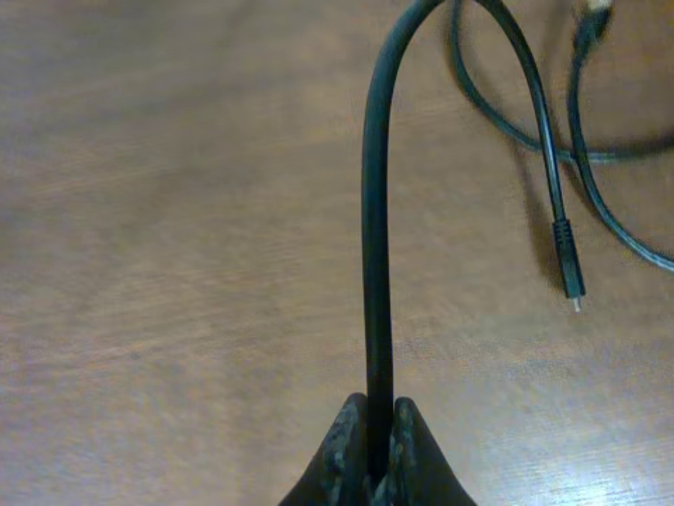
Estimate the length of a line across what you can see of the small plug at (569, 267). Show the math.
Real size: about 4.9 cm
Endpoints: (560, 221), (579, 310)
Size in pixels = sqrt((579 - 560)^2 + (310 - 221)^2) = 91 px
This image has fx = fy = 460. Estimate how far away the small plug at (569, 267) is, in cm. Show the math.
Distance from the camera = focal length * real size / size in pixels = 460 * 4.9 / 91 = 24.8 cm
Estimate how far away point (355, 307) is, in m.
0.244
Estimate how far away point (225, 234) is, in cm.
25.2
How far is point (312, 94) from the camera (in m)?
0.259
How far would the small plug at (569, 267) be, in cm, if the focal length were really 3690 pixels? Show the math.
Distance from the camera = focal length * real size / size in pixels = 3690 * 4.9 / 91 = 198.7 cm
